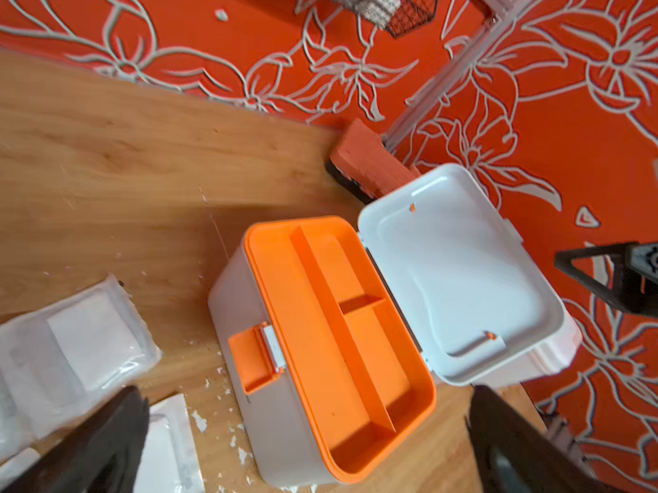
I need the distance from the fingertips to the lid seen at x=477, y=299. Reply in plain English. -> The separation between the fingertips and the lid seen at x=477, y=299 measures 35 cm.
